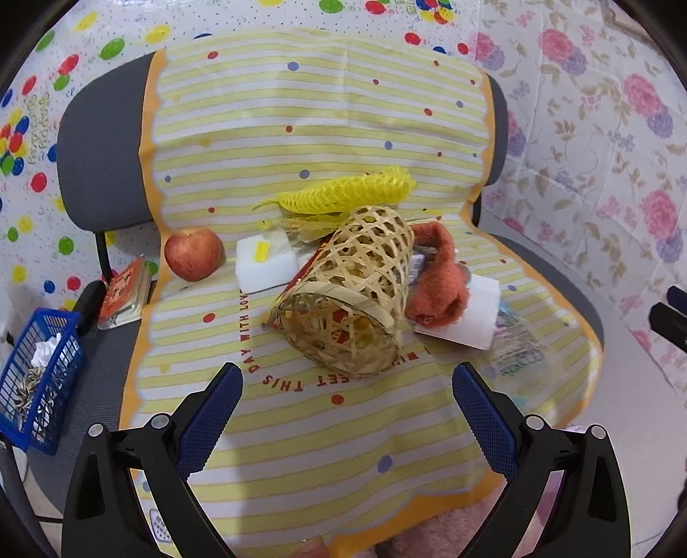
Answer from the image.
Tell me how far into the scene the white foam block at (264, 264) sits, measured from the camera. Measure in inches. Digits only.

10.7

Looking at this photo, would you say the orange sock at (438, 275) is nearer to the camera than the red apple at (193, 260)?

Yes.

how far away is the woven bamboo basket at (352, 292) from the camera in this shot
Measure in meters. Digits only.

0.145

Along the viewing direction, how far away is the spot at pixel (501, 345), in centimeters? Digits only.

23.3

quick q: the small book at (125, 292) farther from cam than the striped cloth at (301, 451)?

Yes.

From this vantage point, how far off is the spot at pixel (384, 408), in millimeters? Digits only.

181

